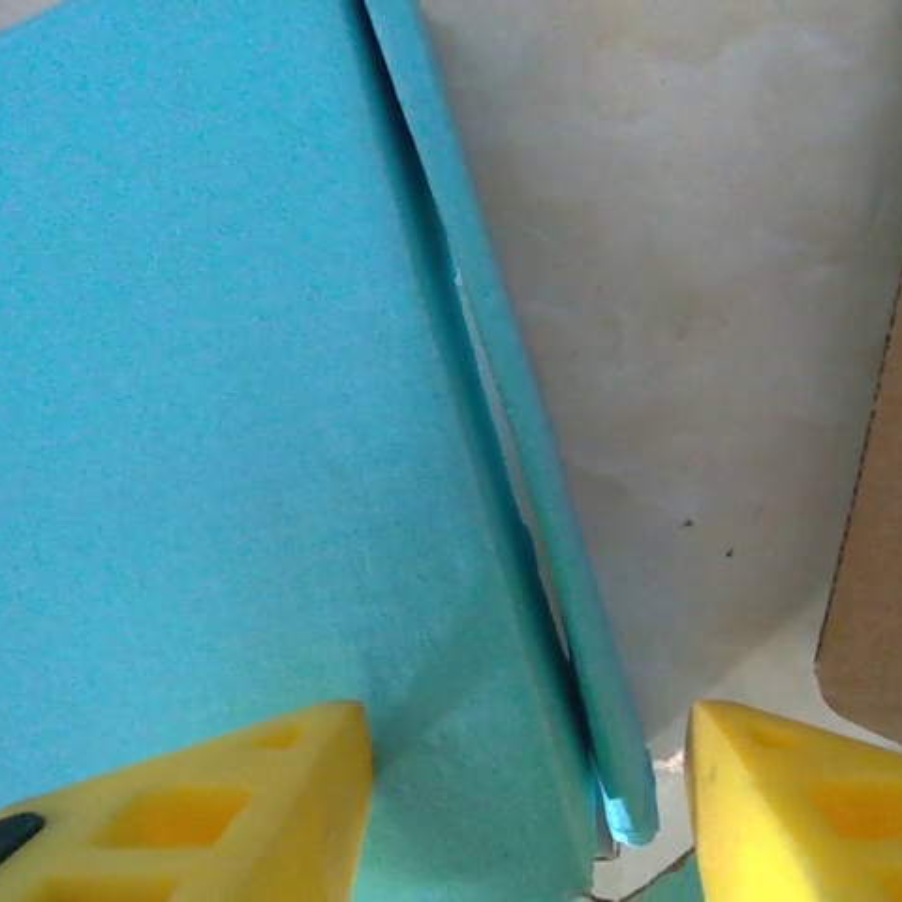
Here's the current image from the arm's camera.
Ignoring sideways offset, the box seen at (166,376) is ahead of the fingertips along the approach axis by 4cm.
The lateral move that lines the hand up with the box seen at (166,376) is 6cm left.
In the gripper's frame, the box seen at (166,376) sits relative to its pointing line, up or down, at 3cm up.
